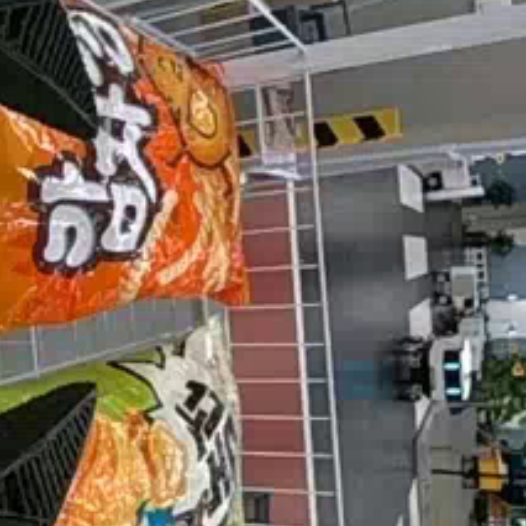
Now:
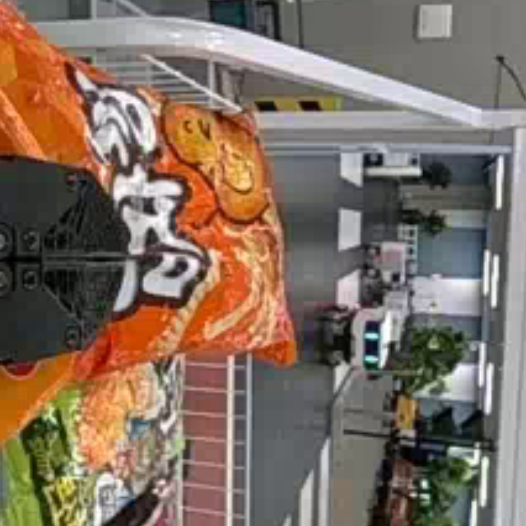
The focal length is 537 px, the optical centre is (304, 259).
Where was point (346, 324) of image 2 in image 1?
[423, 356]
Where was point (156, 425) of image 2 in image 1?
[196, 522]
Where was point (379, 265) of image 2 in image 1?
[449, 292]
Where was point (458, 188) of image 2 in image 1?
[524, 206]
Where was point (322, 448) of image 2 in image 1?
[410, 489]
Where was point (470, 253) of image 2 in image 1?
out of view
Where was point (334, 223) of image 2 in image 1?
[399, 252]
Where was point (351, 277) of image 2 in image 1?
[422, 306]
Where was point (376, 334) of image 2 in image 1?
[456, 364]
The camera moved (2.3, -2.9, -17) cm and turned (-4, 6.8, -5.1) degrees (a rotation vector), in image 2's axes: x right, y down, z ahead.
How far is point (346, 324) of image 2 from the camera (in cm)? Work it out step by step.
In image 1: (423, 356)
Lens distortion: small
With the camera's turn undone = (423, 356) rotated by (4, -6.8, 5.1) degrees = (350, 323)
Disparity in x = 350 − 346 = 4 px, too small to triangulate
Depth ≈ 607.8 cm
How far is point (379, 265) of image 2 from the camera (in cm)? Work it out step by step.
In image 1: (449, 292)
Lens distortion: small
With the camera's turn undone = (449, 292) rotated by (4, -6.8, 5.1) degrees = (380, 264)
Disparity in x = 380 − 379 = 1 px, too small to triangulate
Depth ≈ 927.2 cm
